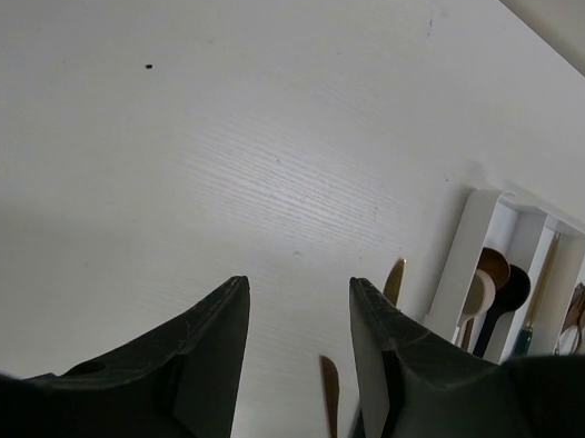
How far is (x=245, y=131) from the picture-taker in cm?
33.2

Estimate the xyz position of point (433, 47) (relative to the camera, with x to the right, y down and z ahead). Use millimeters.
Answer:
(127, -154, 391)

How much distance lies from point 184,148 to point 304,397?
231 millimetres

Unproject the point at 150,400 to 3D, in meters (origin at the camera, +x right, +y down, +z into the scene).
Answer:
(-0.021, 0.026, 0.063)

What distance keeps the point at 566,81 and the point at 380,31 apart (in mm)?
244

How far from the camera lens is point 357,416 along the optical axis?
0.398 metres

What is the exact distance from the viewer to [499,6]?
41.6 centimetres

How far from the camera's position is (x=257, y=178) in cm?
33.9

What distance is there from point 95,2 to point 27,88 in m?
0.069

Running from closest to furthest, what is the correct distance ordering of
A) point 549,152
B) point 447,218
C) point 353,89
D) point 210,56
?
point 210,56 < point 353,89 < point 447,218 < point 549,152

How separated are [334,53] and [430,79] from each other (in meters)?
0.100

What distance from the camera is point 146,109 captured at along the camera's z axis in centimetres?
30.4

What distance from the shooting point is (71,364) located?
299 millimetres

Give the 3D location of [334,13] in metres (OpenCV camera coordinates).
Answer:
(0.033, -0.163, 0.351)

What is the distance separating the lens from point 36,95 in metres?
0.279

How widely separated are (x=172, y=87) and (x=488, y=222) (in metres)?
0.290

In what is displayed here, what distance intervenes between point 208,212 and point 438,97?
0.774ft

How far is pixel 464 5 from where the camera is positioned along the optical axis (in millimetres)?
400

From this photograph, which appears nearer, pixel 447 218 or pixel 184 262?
pixel 184 262

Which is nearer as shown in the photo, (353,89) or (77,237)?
(77,237)

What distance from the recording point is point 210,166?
324 millimetres

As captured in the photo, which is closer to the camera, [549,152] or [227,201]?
[227,201]

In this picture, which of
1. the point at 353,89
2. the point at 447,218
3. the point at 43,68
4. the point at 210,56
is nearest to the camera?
the point at 43,68
